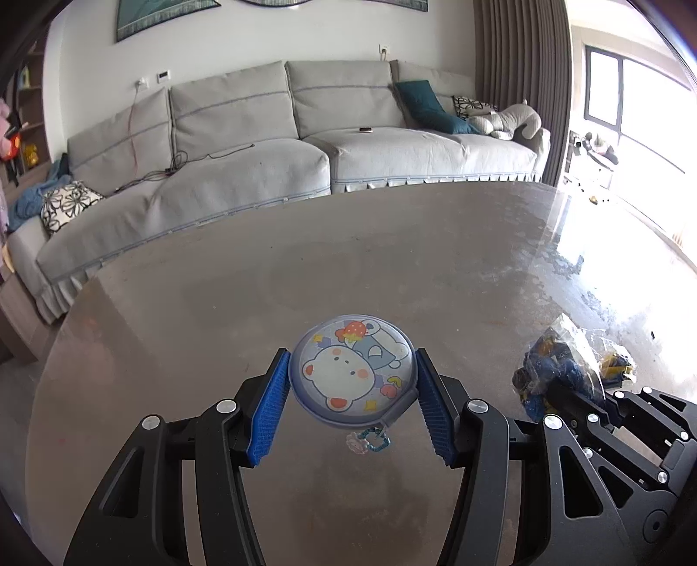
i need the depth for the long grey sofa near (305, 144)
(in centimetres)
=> 106.4 centimetres, roughly.
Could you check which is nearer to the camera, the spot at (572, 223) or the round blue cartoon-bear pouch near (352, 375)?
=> The round blue cartoon-bear pouch near (352, 375) is closer to the camera.
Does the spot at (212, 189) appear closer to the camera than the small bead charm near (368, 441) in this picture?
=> no
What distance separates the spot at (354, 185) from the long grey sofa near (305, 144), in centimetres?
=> My estimate is 30.2 centimetres.
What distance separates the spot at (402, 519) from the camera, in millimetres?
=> Looks like 118 millimetres.
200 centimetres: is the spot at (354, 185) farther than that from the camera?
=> no
